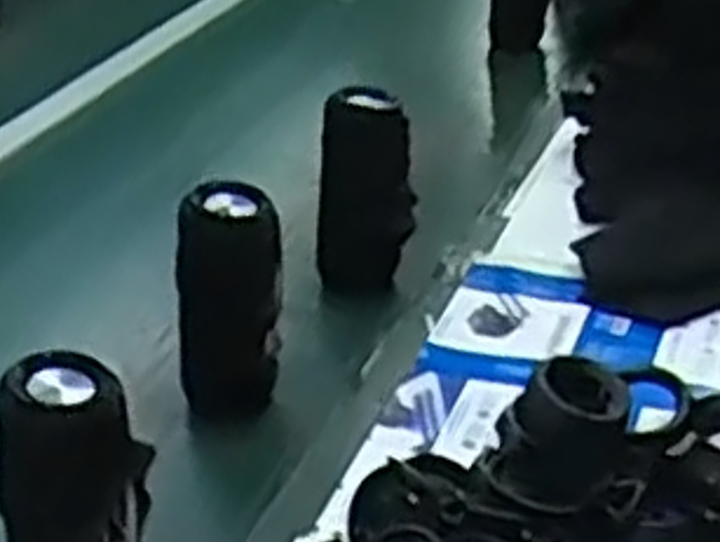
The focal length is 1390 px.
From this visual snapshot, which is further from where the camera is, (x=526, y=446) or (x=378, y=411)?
(x=378, y=411)

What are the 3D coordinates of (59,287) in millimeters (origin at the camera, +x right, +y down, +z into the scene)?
(-289, 15, 1323)

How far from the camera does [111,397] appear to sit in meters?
0.695

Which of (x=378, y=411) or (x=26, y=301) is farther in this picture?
(x=26, y=301)

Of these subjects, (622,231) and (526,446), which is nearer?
(526,446)

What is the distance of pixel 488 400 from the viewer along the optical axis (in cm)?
89.4

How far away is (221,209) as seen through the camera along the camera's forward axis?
871 mm

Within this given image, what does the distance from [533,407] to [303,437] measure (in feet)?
0.673

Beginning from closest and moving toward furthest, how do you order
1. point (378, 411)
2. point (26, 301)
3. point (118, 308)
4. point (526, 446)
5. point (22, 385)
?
point (22, 385) → point (526, 446) → point (378, 411) → point (118, 308) → point (26, 301)

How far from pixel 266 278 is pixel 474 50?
0.716 metres

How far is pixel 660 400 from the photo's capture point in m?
0.862

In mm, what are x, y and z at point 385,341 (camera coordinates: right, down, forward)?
(18, 49, 972)

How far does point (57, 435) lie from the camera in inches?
26.53

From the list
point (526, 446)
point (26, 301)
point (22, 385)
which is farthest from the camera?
point (26, 301)

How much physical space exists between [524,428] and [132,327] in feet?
1.386

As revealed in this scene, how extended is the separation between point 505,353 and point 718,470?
0.706ft

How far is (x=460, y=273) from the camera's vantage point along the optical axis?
1.086 m

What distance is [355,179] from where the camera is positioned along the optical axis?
1.034m

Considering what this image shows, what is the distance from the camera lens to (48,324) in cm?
128.8

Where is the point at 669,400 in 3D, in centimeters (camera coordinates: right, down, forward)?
(18.9, 7.9, 86.1)

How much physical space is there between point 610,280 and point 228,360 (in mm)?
298

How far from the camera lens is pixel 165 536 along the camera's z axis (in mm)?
951

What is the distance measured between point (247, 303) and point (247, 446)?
0.102 m
